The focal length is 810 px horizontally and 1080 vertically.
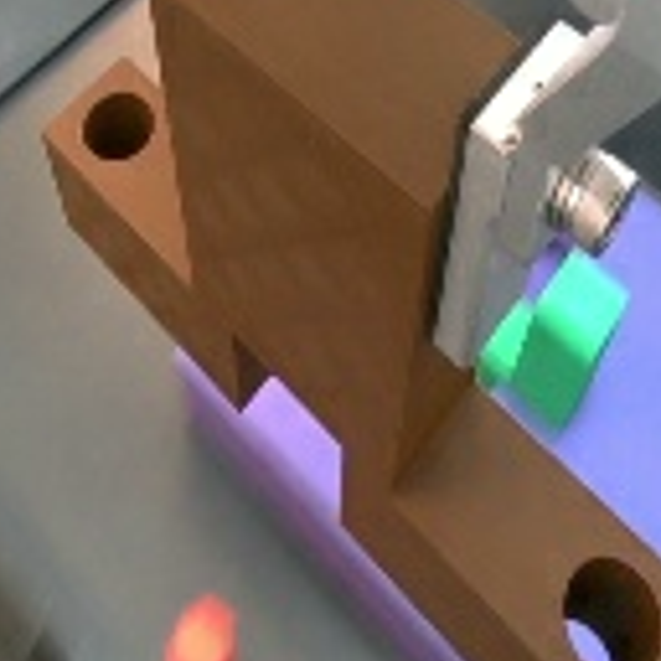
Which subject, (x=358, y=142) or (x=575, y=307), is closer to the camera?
(x=358, y=142)

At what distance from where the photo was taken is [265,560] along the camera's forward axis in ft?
1.38

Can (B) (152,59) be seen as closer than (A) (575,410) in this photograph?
No

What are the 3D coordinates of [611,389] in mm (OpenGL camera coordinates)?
(141, -23, -411)

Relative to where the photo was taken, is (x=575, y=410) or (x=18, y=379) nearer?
(x=575, y=410)

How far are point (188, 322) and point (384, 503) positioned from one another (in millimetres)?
65

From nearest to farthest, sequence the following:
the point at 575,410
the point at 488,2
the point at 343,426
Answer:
the point at 343,426 → the point at 575,410 → the point at 488,2

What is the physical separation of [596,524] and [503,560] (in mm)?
21

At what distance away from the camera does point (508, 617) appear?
16.3 cm

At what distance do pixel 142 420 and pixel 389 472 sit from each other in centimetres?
30.8

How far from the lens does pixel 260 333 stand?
0.570 ft

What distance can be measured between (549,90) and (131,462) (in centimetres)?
37.0

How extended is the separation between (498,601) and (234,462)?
291 mm

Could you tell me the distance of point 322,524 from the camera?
39.1 centimetres

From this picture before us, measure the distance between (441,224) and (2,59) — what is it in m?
0.50

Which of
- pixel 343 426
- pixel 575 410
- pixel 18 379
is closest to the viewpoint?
pixel 343 426

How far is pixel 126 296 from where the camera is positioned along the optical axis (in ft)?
1.58

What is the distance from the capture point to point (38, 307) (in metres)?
0.48

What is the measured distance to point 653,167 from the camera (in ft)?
1.76

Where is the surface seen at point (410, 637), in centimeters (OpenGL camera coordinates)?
(3.8, -11.1, -38.9)

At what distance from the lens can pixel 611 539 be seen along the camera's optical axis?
6.71 inches

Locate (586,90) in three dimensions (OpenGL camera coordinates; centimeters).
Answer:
(3.1, 2.2, -9.9)

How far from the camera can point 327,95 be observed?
0.400 feet
